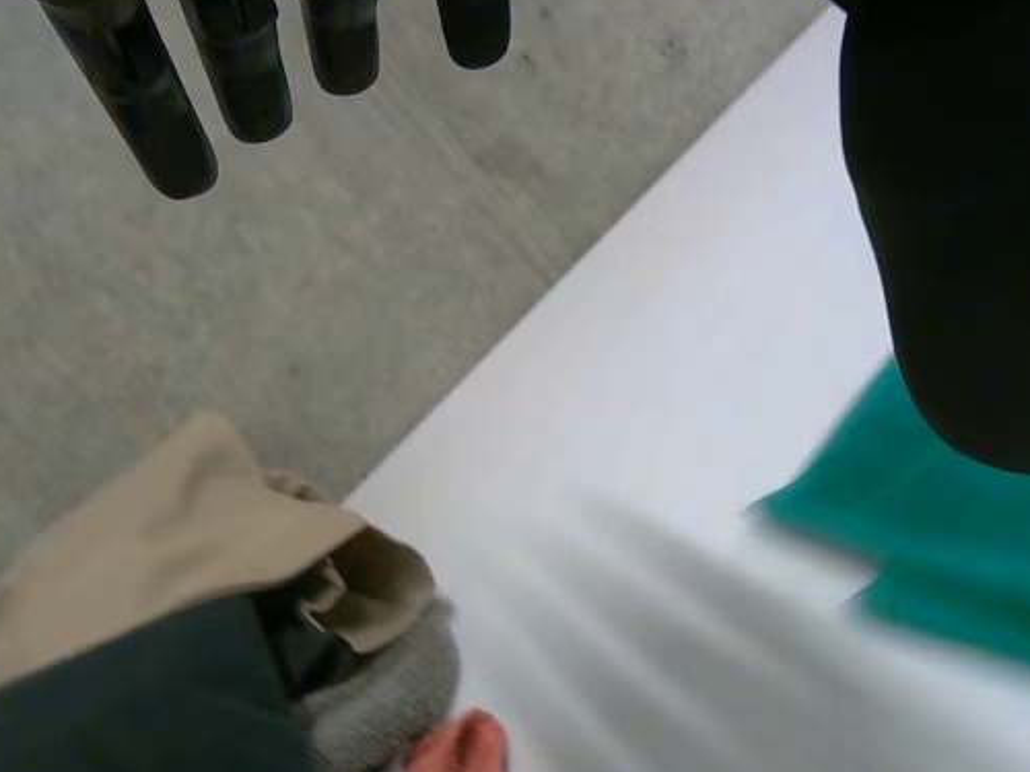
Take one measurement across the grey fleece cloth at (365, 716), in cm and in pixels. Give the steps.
True size ≈ 4.1 cm
Edges: (318, 692), (413, 741)
Size in the image = √((413 - 318)² + (741 - 692)²) = 107 px
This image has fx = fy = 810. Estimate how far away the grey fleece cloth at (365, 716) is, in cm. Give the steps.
Distance from the camera = focal length · true size / size in the image = 810 · 4.1 / 107 = 31.0 cm
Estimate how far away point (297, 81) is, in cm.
59.2
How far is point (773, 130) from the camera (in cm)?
59.1
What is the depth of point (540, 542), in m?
0.388
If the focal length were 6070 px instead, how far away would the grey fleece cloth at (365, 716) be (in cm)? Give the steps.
Distance from the camera = focal length · true size / size in the image = 6070 · 4.1 / 107 = 232.6 cm
